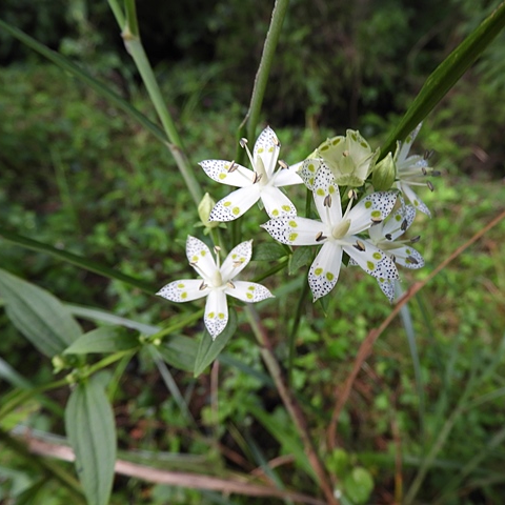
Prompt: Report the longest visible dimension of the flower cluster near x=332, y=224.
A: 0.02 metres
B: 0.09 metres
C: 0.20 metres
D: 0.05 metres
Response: D

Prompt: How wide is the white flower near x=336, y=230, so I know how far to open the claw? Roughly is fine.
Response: 0.02 metres

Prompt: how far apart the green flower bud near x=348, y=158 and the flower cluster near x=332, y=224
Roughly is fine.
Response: 0.01 metres

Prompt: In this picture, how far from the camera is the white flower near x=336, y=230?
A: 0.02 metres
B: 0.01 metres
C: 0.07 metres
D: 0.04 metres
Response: C

